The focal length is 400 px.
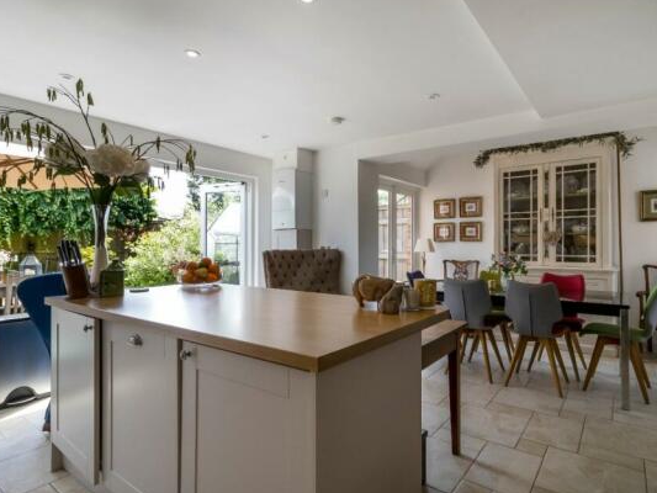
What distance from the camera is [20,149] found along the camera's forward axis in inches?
150

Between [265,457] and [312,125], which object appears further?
[312,125]

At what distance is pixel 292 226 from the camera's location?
16.8 feet

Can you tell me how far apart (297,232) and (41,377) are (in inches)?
116

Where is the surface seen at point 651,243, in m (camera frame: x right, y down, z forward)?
(3.72, -0.04, 4.37)

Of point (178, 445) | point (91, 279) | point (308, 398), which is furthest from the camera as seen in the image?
point (91, 279)

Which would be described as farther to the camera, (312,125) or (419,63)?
(312,125)

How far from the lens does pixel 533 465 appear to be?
203 centimetres

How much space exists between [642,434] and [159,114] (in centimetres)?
451

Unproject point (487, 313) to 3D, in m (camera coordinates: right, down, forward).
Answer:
(1.40, 0.59, 3.40)

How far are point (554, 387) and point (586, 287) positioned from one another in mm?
2036

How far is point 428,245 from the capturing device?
5.78m

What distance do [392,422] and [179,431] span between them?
0.72 metres

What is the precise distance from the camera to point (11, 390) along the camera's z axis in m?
3.08

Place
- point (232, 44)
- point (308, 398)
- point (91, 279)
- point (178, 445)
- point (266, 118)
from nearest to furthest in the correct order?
point (308, 398) < point (178, 445) < point (91, 279) < point (232, 44) < point (266, 118)

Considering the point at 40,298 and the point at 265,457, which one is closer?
the point at 265,457

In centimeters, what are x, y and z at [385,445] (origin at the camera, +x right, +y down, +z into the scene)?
(19, 65, 128)

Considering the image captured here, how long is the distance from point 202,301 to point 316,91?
6.80 ft

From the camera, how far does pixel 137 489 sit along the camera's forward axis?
1.55 m

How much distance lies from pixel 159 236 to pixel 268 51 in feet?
16.1

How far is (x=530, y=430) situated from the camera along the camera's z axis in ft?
7.92

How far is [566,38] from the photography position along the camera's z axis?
88.3 inches

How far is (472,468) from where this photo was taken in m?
2.02
